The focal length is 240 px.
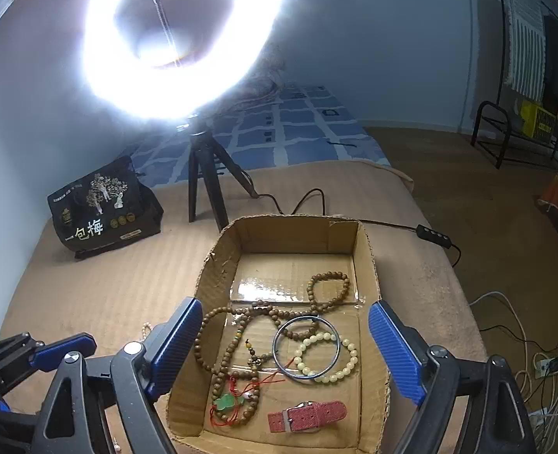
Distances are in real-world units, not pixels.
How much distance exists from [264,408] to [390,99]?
5.748ft

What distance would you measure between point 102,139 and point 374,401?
1155 mm

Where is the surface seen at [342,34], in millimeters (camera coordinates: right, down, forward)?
(380, -1180, 1066)

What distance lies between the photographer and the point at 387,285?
0.273m

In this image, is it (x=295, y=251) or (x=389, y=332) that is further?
(x=295, y=251)

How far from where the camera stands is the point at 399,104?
53.62 inches

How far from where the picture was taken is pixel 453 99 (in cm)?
124.4

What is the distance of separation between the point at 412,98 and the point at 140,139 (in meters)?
1.713

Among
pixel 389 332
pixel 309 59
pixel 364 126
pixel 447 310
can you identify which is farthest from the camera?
pixel 364 126

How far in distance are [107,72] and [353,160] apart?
0.500 meters

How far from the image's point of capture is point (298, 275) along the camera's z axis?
294mm

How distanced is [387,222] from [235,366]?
0.986ft

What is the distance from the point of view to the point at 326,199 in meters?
0.411

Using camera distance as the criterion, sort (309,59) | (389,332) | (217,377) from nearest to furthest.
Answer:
(389,332), (217,377), (309,59)

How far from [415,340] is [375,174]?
437mm

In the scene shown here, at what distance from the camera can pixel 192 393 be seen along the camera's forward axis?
0.568ft

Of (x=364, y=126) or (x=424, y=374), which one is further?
(x=364, y=126)

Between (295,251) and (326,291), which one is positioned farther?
(295,251)

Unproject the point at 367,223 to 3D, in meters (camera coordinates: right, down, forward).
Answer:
(0.139, -0.006, 0.356)

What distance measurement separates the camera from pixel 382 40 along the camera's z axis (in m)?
1.062

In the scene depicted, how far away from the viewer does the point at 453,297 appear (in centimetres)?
24.5

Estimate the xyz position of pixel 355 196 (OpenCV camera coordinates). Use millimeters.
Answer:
(137, -55, 411)

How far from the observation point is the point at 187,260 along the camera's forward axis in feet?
1.136
